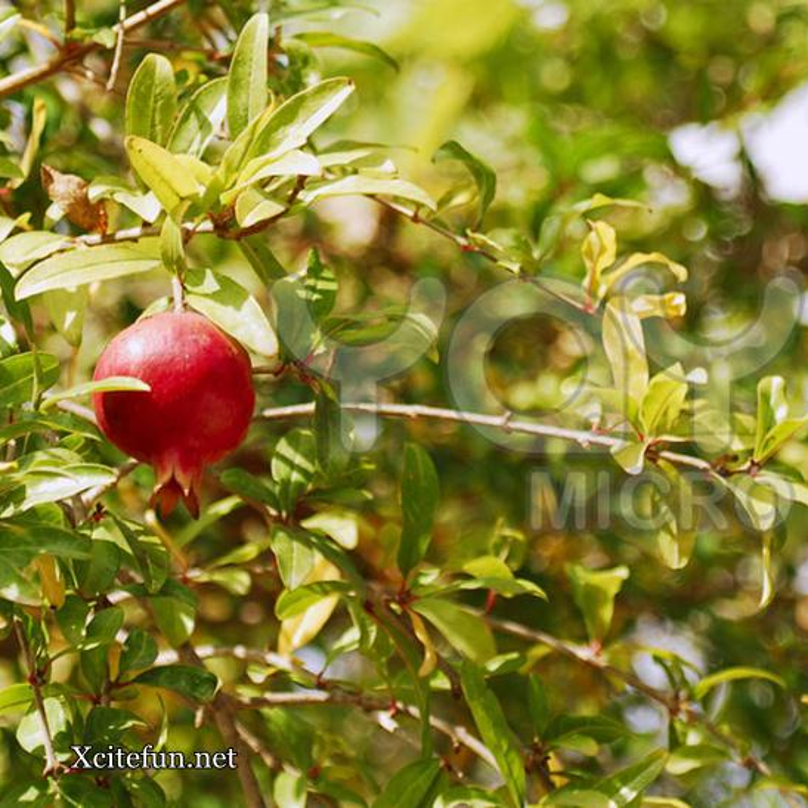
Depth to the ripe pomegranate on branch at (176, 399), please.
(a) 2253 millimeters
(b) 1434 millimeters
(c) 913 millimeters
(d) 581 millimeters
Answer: (c)
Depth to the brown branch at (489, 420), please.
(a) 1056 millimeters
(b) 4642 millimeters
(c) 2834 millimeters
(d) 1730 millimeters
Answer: (a)
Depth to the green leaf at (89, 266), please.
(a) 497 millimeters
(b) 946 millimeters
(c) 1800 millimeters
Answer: (b)
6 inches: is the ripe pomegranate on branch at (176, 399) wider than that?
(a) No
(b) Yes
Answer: (a)
